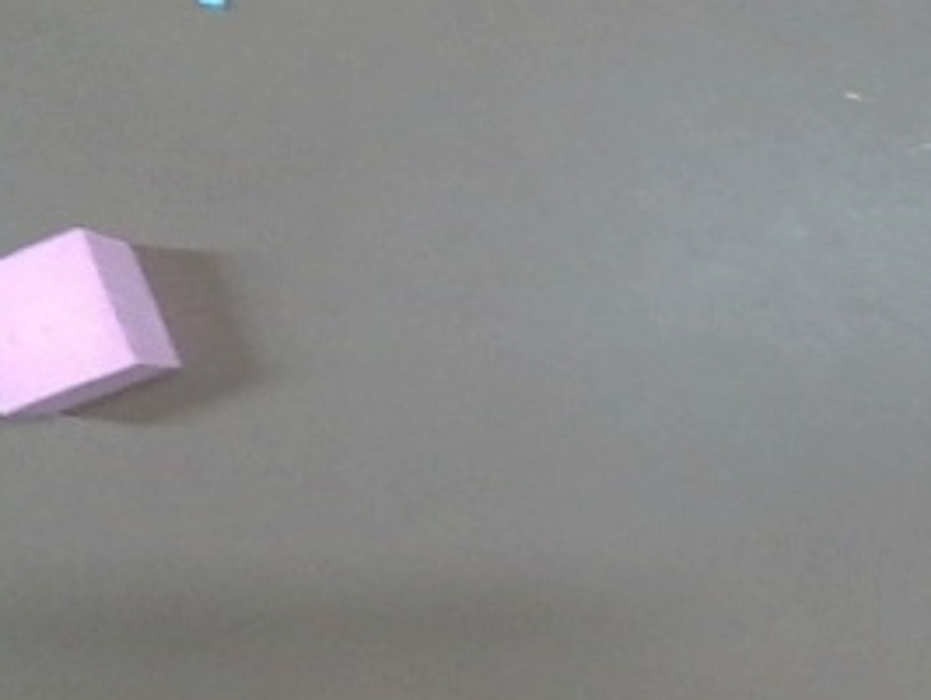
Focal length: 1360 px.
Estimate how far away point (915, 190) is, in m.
0.61
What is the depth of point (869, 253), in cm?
60.8
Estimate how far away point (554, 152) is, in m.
0.60
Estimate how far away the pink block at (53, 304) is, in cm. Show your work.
True size ≈ 6.6 cm
Opposite edges: (31, 245), (90, 398)
Size in the image = √((90 - 31)² + (398 - 245)²) = 164 px
Distance = focal length × true size / size in the image = 1360 × 6.6 / 164 = 54.7 cm
